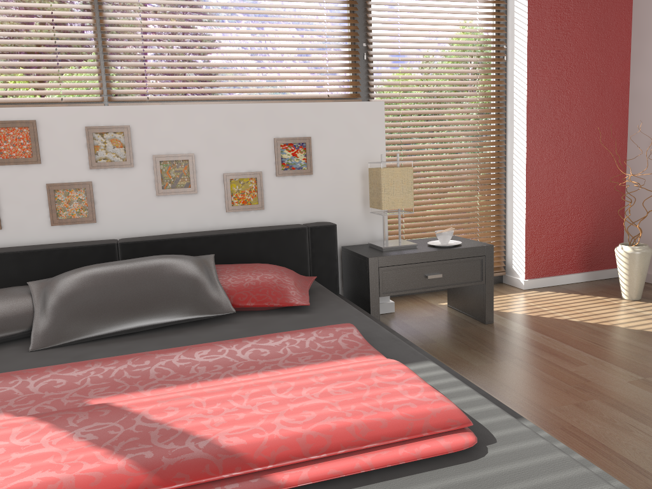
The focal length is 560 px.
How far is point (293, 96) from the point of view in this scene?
3235 millimetres

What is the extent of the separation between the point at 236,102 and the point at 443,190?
4.62 ft

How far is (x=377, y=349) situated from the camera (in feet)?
5.85

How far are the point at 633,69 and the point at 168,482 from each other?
3842mm

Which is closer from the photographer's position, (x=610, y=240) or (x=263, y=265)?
(x=263, y=265)

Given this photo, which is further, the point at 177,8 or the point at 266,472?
the point at 177,8

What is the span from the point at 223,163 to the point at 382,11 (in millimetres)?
1351

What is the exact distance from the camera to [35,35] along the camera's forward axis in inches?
110

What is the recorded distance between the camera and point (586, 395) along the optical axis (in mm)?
2091

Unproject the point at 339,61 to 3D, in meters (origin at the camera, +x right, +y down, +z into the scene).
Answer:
(0.08, -1.09, 3.35)

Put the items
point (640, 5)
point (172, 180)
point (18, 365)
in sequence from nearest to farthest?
point (18, 365) → point (172, 180) → point (640, 5)

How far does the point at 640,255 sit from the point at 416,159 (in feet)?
4.57

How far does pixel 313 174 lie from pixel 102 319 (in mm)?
1426

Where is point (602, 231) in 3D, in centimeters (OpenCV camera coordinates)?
(187, -9, 382)

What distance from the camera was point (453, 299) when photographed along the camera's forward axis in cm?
329

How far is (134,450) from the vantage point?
44.0 inches

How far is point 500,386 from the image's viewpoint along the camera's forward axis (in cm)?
221

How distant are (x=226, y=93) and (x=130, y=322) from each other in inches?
63.8

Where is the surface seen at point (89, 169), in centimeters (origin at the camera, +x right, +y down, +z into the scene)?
(-113, -36, 271)

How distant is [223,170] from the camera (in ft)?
9.51

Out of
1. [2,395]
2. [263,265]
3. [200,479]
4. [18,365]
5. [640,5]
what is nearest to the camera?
[200,479]

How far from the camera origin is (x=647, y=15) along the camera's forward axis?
3.54 m
